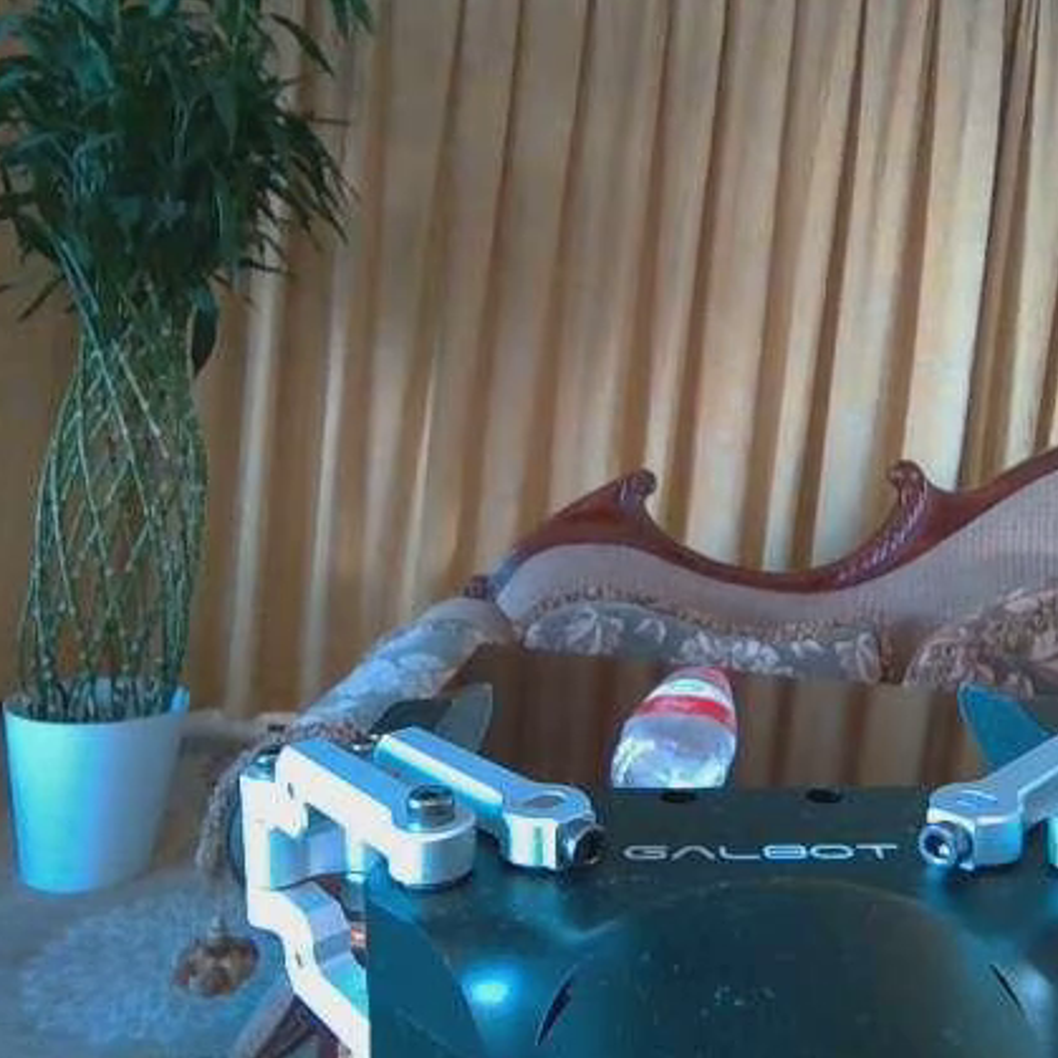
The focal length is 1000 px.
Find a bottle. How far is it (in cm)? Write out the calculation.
Pixel: (675, 733)
Opposite edges: (619, 729), (738, 729)
Span in the image = 738 − 619 = 119 px
Actual span ≈ 7.7 cm
Depth = focal length × actual span / span in the image = 1000 × 7.7 / 119 = 64.7 cm
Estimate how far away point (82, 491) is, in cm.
192.4
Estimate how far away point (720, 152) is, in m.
2.61
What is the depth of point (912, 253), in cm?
262.7
